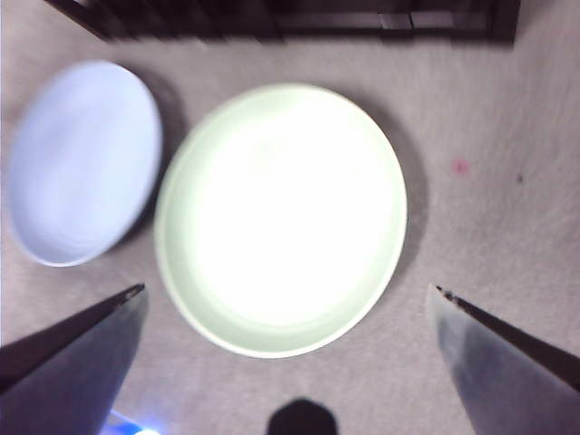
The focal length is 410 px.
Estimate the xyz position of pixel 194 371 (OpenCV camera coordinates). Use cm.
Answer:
(-8.3, 12.5, 33.1)

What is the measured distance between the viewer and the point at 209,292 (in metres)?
0.34

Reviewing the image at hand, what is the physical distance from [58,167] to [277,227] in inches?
10.27

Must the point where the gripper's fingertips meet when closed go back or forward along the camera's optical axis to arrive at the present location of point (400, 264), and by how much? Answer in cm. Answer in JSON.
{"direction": "forward", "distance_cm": 16.0}

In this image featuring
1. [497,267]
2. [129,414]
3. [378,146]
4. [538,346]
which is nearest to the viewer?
[538,346]

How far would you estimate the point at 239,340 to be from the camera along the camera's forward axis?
0.31m

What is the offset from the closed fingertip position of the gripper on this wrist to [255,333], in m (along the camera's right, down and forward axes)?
(-0.034, 0.061, 0.193)

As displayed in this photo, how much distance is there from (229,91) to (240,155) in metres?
0.06

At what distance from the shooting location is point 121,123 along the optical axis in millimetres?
404

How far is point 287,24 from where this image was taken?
13.06 inches

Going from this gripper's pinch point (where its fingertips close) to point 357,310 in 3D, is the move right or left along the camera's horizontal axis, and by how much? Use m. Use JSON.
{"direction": "right", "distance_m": 0.040}

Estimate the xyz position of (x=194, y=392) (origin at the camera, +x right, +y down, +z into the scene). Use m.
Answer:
(-0.082, 0.142, 0.328)

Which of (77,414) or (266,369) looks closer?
(77,414)

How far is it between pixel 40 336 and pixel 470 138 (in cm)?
27.0

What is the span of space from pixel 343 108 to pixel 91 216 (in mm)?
266

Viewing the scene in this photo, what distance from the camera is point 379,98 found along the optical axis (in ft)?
1.02

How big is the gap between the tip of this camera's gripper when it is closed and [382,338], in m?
0.18

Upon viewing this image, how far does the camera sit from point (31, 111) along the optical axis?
42.6 centimetres

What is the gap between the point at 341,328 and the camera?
26.6cm

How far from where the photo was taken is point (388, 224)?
0.953ft

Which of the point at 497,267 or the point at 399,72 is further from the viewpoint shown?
the point at 399,72

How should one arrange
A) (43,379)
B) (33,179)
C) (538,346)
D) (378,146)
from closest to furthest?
1. (43,379)
2. (538,346)
3. (378,146)
4. (33,179)

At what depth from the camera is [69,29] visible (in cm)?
46.8

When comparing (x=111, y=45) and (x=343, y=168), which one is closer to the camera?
(x=343, y=168)

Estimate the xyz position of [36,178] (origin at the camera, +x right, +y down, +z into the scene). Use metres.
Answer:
(-0.272, -0.039, 0.428)

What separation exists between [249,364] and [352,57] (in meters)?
0.25

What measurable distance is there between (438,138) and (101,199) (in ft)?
1.02
